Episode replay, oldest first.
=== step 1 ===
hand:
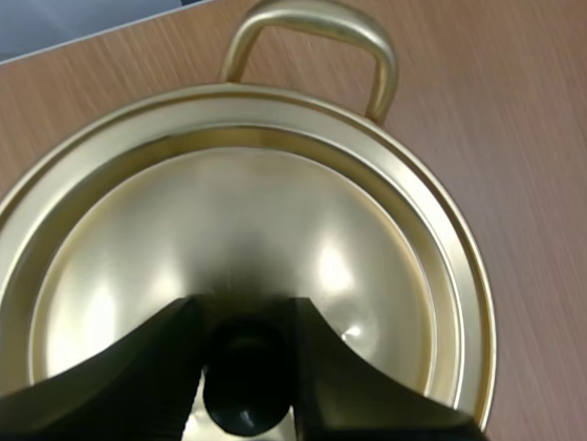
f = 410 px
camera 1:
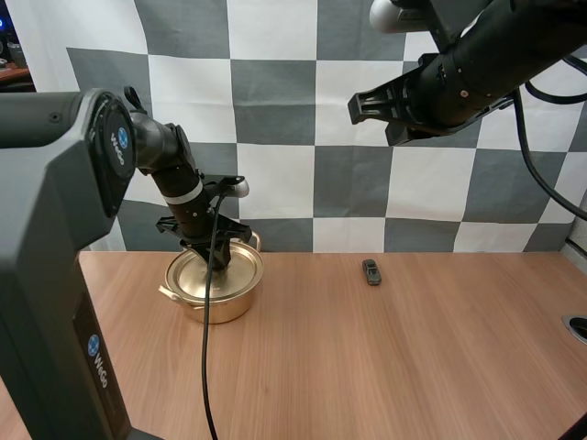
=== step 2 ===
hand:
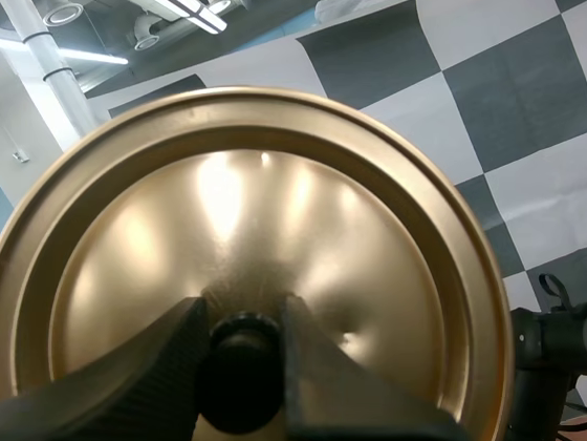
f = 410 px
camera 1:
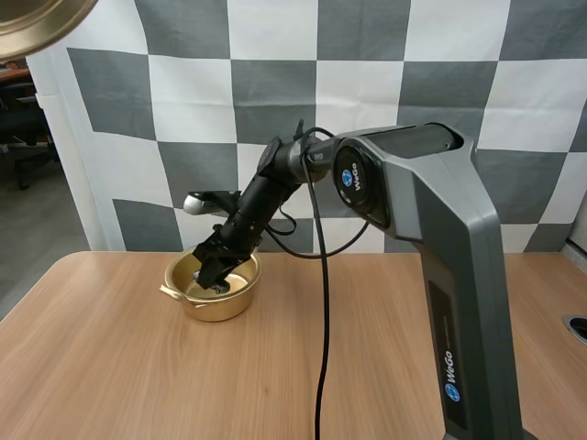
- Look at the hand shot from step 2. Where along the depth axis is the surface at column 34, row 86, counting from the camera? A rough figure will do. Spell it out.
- Four hundred thirty-four centimetres
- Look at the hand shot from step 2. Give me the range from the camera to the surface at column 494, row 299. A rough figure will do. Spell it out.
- Fourteen centimetres
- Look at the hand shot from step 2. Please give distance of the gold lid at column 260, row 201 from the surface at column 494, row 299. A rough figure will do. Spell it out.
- Nine centimetres
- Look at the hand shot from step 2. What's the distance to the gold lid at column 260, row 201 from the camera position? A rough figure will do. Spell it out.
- Fourteen centimetres
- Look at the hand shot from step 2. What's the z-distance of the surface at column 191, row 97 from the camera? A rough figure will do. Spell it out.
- Fourteen centimetres
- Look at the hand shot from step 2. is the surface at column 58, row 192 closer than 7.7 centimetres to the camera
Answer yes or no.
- No
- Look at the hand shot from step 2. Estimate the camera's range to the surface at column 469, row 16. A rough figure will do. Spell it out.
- Fifty-four centimetres
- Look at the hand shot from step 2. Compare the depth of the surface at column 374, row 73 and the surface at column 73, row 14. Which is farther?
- The surface at column 73, row 14
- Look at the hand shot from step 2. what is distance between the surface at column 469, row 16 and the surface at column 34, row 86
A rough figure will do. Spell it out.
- Five hundred three centimetres
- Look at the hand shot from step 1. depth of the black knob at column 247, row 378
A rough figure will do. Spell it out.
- Twelve centimetres
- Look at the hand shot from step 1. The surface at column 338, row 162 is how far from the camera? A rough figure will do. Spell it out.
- Fourteen centimetres
